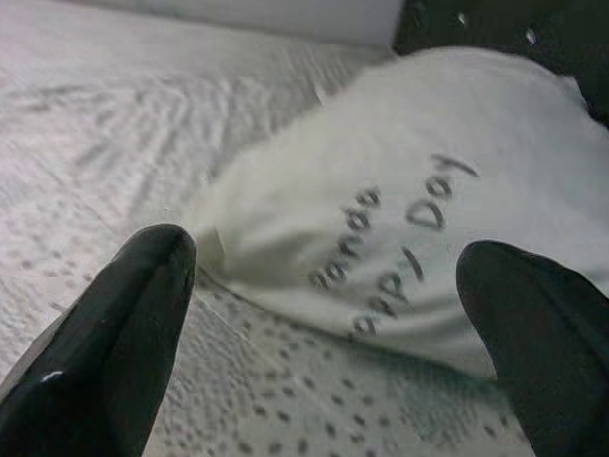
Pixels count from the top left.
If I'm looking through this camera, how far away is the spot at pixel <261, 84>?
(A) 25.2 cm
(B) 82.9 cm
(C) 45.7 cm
B
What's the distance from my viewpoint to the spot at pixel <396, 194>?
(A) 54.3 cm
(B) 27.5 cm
B
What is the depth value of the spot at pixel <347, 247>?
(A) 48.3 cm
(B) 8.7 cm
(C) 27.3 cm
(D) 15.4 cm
C
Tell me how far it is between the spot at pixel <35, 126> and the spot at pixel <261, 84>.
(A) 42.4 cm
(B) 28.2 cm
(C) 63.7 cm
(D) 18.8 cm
A
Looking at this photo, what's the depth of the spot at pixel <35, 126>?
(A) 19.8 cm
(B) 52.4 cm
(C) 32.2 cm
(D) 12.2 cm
B
